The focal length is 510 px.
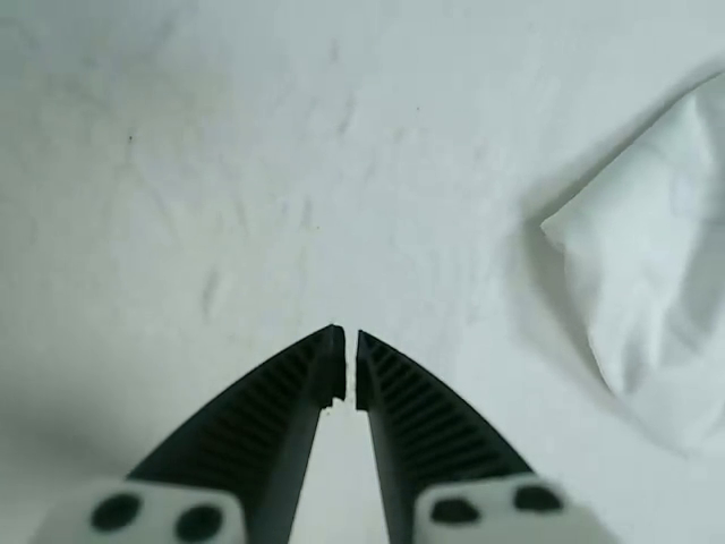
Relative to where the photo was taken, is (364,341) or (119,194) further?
(119,194)

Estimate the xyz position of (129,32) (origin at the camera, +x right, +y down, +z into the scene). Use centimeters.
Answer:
(-11.6, -11.4, 24.2)

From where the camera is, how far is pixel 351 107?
0.26 meters

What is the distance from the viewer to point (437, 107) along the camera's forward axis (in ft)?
0.85

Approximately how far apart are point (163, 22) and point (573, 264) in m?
0.23

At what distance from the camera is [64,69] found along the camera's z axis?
0.24 m

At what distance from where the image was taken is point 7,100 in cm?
24.2

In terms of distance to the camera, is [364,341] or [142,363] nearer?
[364,341]

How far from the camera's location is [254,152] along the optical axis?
25.4 cm

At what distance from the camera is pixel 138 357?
0.865ft

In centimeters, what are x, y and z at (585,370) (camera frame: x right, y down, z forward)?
(11.7, 5.4, 28.4)

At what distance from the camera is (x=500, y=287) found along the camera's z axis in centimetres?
27.4

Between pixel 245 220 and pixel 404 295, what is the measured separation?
0.09 meters

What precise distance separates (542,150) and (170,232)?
0.19m

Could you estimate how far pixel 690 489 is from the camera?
30.0 cm

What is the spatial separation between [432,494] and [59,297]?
24.5 centimetres

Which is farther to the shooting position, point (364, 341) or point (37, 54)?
point (37, 54)
